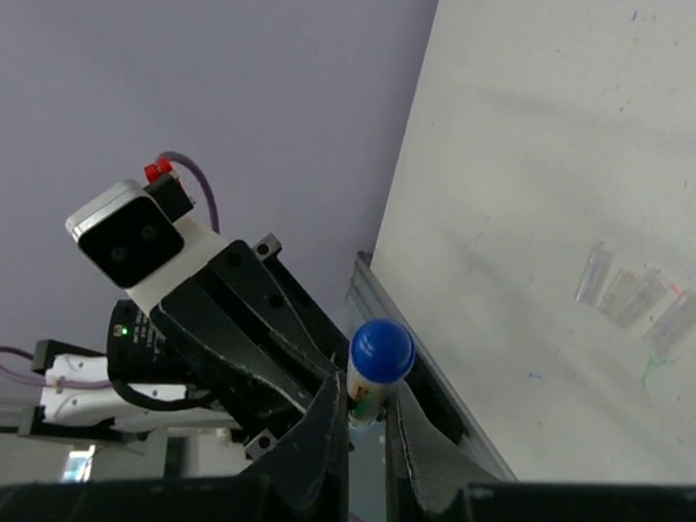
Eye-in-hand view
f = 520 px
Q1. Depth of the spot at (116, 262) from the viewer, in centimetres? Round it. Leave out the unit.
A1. 26

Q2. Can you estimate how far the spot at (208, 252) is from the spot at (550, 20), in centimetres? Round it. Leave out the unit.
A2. 35

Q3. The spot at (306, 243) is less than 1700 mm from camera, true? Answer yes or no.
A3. Yes.

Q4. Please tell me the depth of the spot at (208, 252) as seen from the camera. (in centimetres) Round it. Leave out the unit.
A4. 28

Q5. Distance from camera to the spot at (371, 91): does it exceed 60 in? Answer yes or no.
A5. No.

